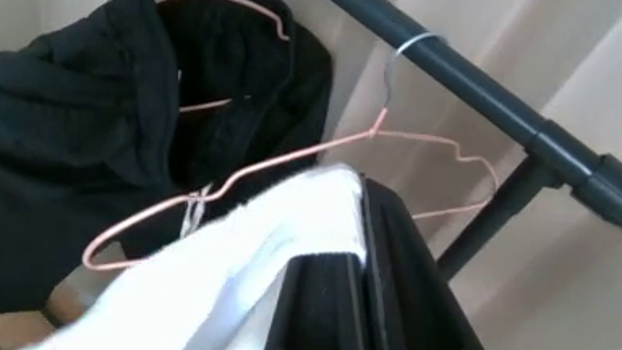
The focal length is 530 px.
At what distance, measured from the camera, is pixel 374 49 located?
62.1cm

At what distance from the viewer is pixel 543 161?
343mm

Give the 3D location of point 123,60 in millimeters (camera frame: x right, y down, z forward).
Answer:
(-162, -98, 467)

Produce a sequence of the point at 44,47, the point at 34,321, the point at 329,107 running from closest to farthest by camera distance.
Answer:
the point at 44,47 < the point at 329,107 < the point at 34,321

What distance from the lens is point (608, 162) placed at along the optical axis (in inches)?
12.81

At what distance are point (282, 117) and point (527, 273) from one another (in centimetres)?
37.1

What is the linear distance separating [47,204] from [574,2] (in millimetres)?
538

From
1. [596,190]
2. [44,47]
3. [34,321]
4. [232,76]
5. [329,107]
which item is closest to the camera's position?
[596,190]

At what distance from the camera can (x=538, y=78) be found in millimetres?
535

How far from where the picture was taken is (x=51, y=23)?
1.017m

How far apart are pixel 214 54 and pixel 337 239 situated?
0.506 metres

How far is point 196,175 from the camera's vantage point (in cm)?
57.3

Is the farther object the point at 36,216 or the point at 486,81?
the point at 36,216

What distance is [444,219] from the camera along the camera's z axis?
65.5 cm

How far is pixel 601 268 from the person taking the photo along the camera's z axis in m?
0.572

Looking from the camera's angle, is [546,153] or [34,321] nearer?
[546,153]

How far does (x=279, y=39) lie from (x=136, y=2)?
18.8 cm

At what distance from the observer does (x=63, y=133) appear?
1.509ft

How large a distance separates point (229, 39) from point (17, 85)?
0.737 ft

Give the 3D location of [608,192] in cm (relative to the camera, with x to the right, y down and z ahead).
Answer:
(18.2, 1.1, 32.0)

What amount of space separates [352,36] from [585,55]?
0.864 ft

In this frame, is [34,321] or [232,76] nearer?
[232,76]

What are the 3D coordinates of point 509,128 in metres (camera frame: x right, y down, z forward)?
(0.130, -0.030, 0.349)
